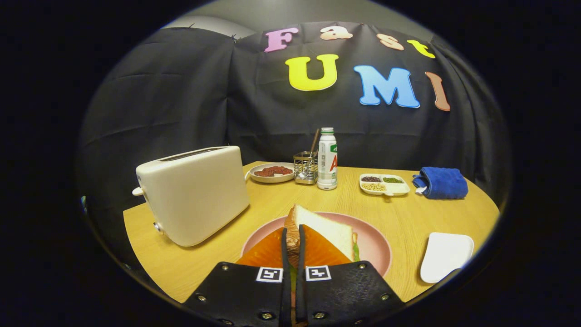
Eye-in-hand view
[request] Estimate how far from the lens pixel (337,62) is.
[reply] Around 21.9 inches.
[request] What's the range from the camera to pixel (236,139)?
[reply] Around 34.6 inches.
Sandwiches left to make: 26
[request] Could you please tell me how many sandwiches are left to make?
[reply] 26 sandwiches
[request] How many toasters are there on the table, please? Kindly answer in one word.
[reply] One
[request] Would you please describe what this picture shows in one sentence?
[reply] A two-fingered gripper is held over a pink plate with a sandwich on a wooden table, with a white toaster, a bottle and other items around it and colourful letters on a dark backdrop behind.
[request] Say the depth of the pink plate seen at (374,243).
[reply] Around 6.6 inches.
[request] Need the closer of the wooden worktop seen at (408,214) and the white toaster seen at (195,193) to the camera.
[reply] The white toaster.
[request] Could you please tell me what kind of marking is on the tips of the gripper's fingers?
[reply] Each finger has a square black-and-white marker on it.
